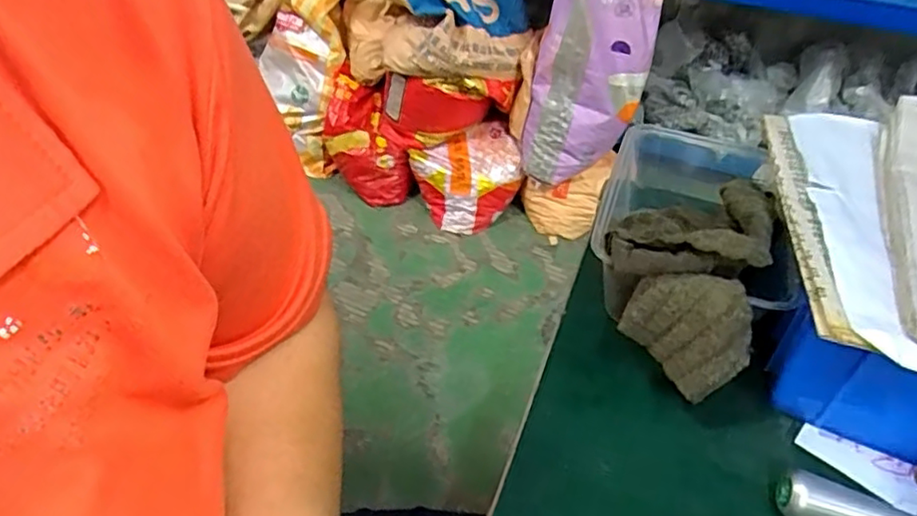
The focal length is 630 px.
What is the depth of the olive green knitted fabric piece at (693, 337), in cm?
31.8
